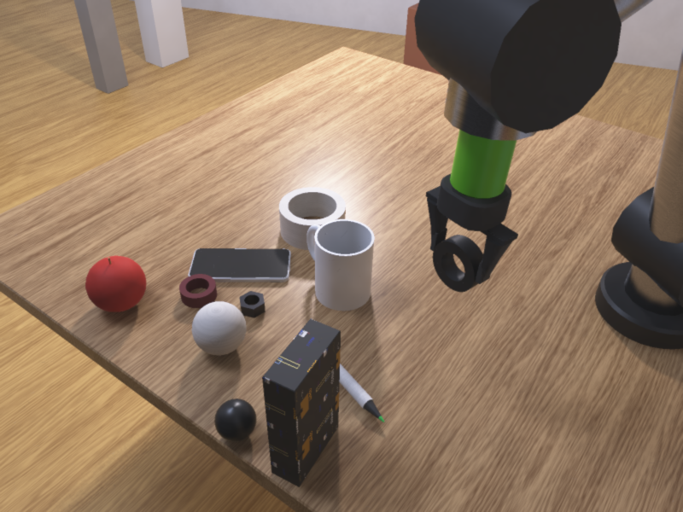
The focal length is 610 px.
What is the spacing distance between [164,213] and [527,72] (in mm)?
712

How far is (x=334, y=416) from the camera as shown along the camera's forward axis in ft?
2.183

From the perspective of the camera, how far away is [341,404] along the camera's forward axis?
2.355ft

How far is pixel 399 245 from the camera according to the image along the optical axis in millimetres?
952

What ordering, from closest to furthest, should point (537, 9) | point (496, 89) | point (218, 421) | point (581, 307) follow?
1. point (537, 9)
2. point (496, 89)
3. point (218, 421)
4. point (581, 307)

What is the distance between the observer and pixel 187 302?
2.732ft

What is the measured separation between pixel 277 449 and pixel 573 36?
45.3cm

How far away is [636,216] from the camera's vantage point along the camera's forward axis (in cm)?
76.9

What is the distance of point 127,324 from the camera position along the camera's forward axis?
810 mm

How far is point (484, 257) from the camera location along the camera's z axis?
23.15 inches

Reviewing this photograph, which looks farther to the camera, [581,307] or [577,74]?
[581,307]

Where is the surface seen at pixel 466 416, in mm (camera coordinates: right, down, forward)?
(145, 186, 708)

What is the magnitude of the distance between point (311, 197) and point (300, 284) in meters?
0.172

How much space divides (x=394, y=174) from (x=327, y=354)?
0.595 m

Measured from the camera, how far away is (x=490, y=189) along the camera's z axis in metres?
0.547

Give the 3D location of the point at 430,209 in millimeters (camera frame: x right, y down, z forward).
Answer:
(90, -47, 618)

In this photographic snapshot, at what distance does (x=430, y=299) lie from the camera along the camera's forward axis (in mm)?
858

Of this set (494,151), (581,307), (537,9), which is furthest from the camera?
(581,307)

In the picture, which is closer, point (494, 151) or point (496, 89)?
point (496, 89)

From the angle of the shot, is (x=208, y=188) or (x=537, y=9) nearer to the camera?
(x=537, y=9)

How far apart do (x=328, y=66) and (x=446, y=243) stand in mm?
981

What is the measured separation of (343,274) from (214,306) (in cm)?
17.0

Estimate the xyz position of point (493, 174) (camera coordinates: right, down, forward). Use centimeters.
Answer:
(13.4, -7.2, 53.7)
